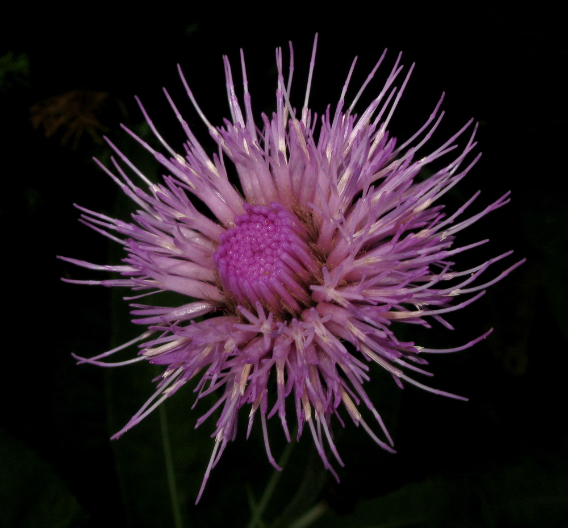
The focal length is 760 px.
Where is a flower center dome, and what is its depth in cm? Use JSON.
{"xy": [267, 260], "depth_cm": 6.8}
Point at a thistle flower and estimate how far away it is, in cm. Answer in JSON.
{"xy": [295, 257], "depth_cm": 6.8}
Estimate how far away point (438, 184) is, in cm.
6.9
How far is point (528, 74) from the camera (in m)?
0.09
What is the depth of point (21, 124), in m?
0.09
